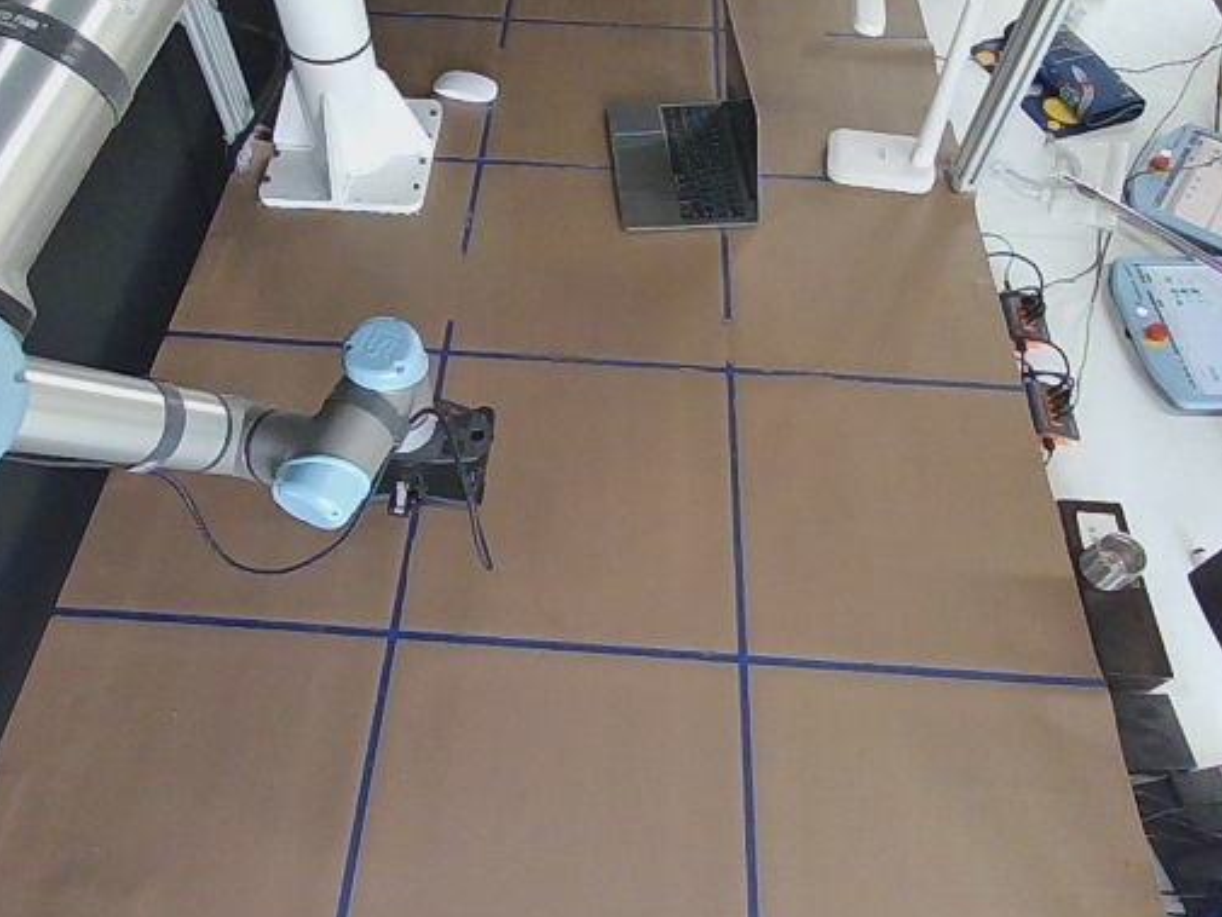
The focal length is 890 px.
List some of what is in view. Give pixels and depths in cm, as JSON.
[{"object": "grey laptop", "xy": [678, 165], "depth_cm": 146.6}, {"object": "white computer mouse", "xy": [456, 85], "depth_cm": 156.7}, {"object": "orange black electronics board", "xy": [1051, 398], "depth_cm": 128.6}, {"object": "white desk lamp", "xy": [879, 160], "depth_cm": 144.9}, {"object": "blue space pattern pouch", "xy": [1073, 85], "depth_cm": 172.5}, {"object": "metal cup", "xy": [1116, 560], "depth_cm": 108.9}]
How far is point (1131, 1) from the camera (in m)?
1.949
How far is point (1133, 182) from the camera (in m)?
1.570
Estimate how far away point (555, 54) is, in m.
1.656
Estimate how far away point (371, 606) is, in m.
1.041
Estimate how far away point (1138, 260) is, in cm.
147.1
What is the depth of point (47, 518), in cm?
118.4
